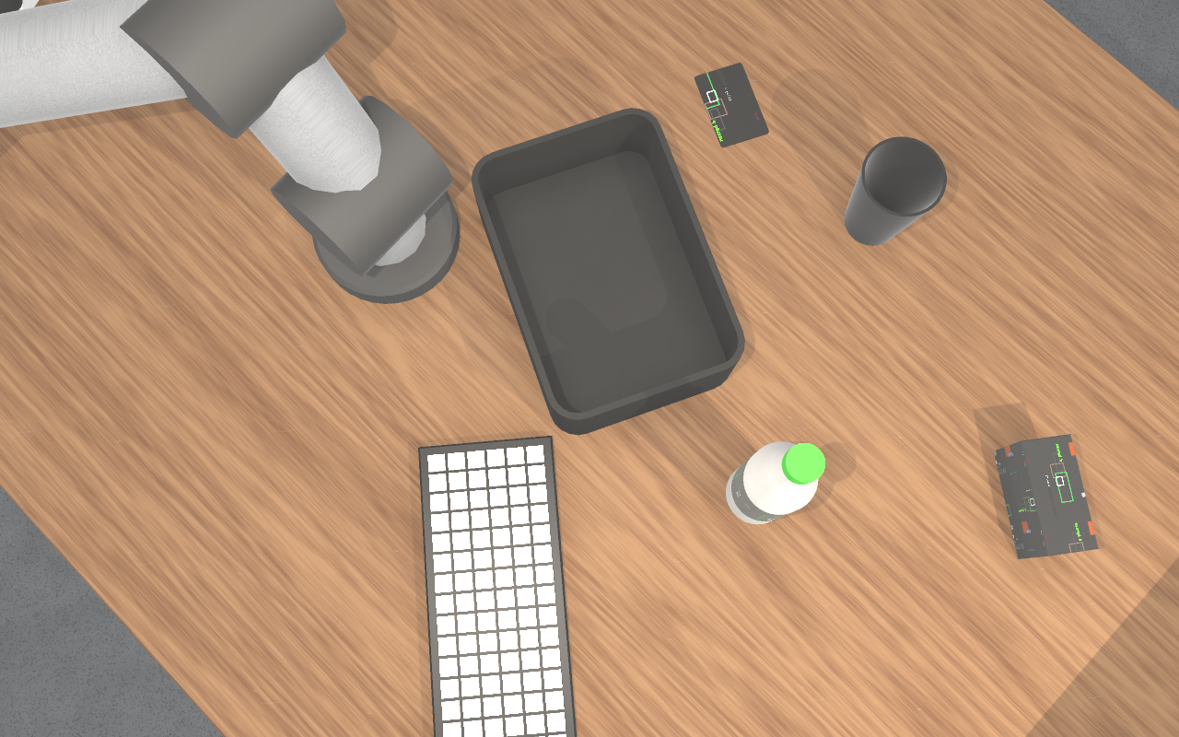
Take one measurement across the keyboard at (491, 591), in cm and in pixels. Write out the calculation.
Real size ≈ 12.9 cm
Opposite edges: (427, 597), (564, 586)
Size in the image = sqrt((564 - 427)^2 + (597 - 586)^2) = 137 px
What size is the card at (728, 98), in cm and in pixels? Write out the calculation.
Real size ≈ 8.3 cm
Opposite edges: (717, 69), (745, 140)
Size in the image = sqrt((745 - 717)^2 + (140 - 69)^2) = 76 px
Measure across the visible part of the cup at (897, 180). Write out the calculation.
Real size ≈ 10.8 cm
Opposite edges: (844, 220), (936, 153)
Size in the image = sqrt((936 - 844)^2 + (220 - 153)^2) = 114 px
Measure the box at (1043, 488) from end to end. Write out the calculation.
Real size ≈ 10.4 cm
Opposite edges: (1032, 439), (1058, 553)
Size in the image = sqrt((1058 - 1032)^2 + (553 - 439)^2) = 117 px
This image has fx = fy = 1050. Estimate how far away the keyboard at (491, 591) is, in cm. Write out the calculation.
Depth = focal length * real size / size in the image = 1050 * 12.9 / 137 = 98.9 cm
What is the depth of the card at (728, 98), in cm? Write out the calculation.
Depth = focal length * real size / size in the image = 1050 * 8.3 / 76 = 114.7 cm
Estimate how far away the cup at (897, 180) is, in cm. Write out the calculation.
Depth = focal length * real size / size in the image = 1050 * 10.8 / 114 = 99.5 cm
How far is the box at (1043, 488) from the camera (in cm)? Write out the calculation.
Depth = focal length * real size / size in the image = 1050 * 10.4 / 117 = 93.3 cm
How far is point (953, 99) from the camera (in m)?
1.11
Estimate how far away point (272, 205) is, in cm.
108.3
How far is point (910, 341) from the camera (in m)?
1.06
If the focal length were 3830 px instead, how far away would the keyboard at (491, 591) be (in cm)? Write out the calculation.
Depth = focal length * real size / size in the image = 3830 * 12.9 / 137 = 360.6 cm
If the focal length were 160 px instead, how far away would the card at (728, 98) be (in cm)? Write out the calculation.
Depth = focal length * real size / size in the image = 160 * 8.3 / 76 = 17.5 cm
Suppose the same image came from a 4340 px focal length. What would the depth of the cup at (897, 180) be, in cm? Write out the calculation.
Depth = focal length * real size / size in the image = 4340 * 10.8 / 114 = 411.2 cm
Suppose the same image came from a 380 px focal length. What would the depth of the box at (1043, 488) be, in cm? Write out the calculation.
Depth = focal length * real size / size in the image = 380 * 10.4 / 117 = 33.8 cm
